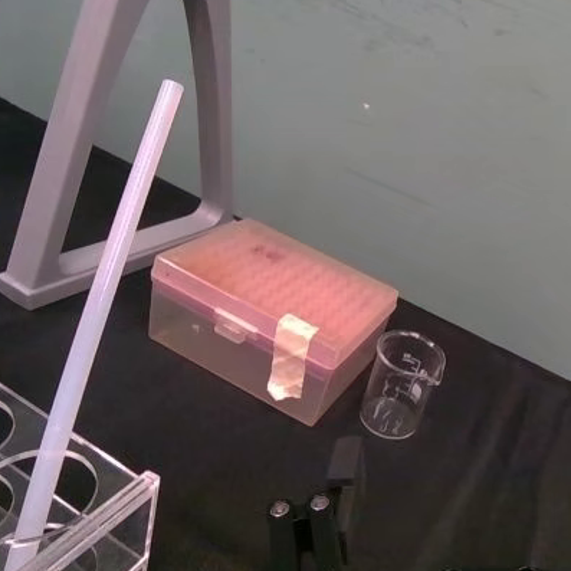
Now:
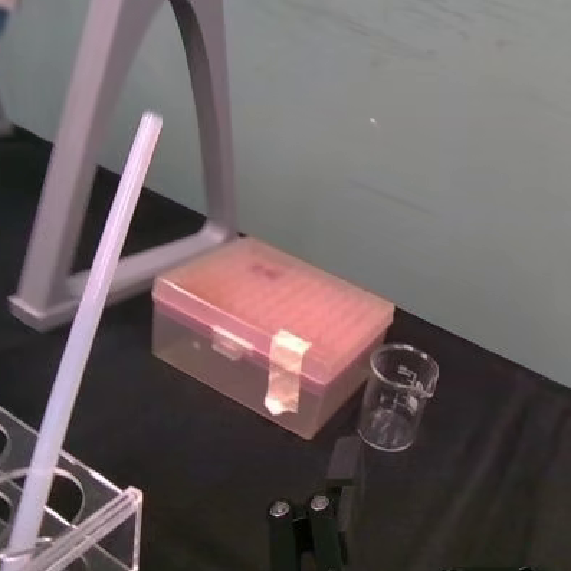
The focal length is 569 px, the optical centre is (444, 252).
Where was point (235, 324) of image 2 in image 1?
[238, 306]
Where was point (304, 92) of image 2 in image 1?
[296, 75]
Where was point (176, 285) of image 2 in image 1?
[176, 265]
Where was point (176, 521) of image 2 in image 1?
[178, 508]
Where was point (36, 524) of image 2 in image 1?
[45, 509]
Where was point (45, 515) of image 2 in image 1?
[53, 502]
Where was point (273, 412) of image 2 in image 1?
[276, 397]
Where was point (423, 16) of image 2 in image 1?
[422, 1]
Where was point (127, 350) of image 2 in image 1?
[121, 331]
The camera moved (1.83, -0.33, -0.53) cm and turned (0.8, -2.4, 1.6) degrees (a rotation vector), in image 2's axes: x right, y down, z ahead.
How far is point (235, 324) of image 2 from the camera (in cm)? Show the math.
Match in image 1: (238, 306)
Lens distortion: small
Corrected for the turn = (238, 306) rotated by (-0.8, 2.4, -1.6) degrees = (266, 319)
Disparity in x = 266 − 235 = 31 px
Pixels from centre = 266 − 444 = -178 px
Depth = (focal length × move right − pixels from centre × move ahead) / disparity = (569 × 1.83 − (-178) × (-0.53)) / 31 = (1041.27 − 94.34) / 31 = 946.93 / 31 = 30.5 cm
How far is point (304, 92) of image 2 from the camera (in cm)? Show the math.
Match in image 1: (296, 75)
Lens distortion: small
Corrected for the turn = (296, 75) rotated by (-0.8, 2.4, -1.6) degrees = (317, 89)
Disparity in x = 317 − 304 = 13 px
Pixels from centre = 317 − 444 = -127 px
Depth = (focal length × move right − pixels from centre × move ahead) / disparity = (569 × 1.83 − (-127) × (-0.53)) / 13 = (1041.27 − 67.31) / 13 = 973.96 / 13 = 74.9 cm
